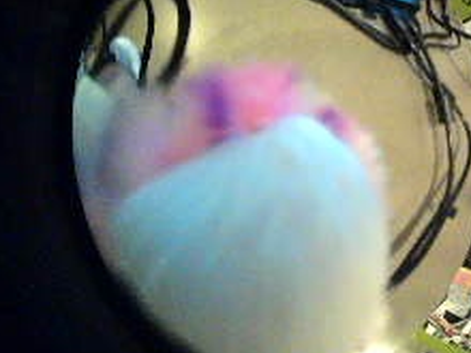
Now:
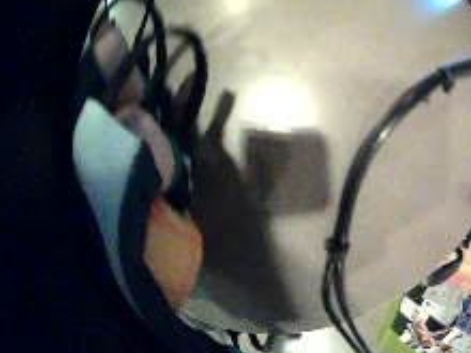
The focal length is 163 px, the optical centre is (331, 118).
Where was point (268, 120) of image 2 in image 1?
out of view
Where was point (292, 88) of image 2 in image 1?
out of view
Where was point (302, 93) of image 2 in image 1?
out of view
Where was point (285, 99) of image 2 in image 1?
out of view
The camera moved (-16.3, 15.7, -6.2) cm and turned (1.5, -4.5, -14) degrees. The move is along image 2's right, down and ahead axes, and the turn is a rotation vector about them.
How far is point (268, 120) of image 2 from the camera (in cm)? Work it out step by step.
Same point in image 1: out of view, so can't triangulate
Estimated depth ~ 6.3 cm
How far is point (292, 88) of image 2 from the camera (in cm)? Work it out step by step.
Same point in image 1: out of view, so can't triangulate
Estimated depth ~ 6.7 cm
